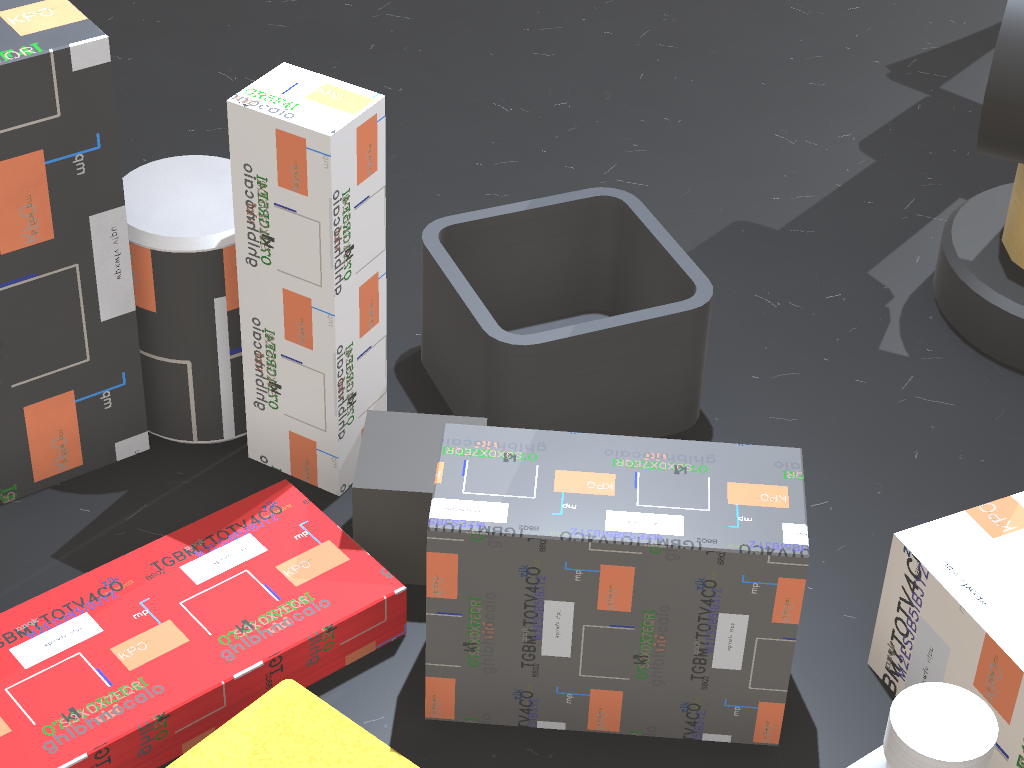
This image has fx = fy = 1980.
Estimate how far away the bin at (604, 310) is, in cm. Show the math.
True span ≈ 13.3 cm
Edges: (421, 298), (709, 318)
Span in pixels = √((709 - 421)² + (318 - 298)²) = 289 px
Depth = focal length × true span / span in pixels = 1980 × 13.3 / 289 = 91.1 cm
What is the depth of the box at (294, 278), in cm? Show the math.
True span ≈ 6.1 cm
Edges: (238, 280), (385, 277)
Span in pixels = √((385 - 238)² + (280 - 277)²) = 147 px
Depth = focal length × true span / span in pixels = 1980 × 6.1 / 147 = 82.2 cm
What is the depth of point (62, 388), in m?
0.83
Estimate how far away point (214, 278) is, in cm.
82.8
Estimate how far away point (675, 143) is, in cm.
110.8
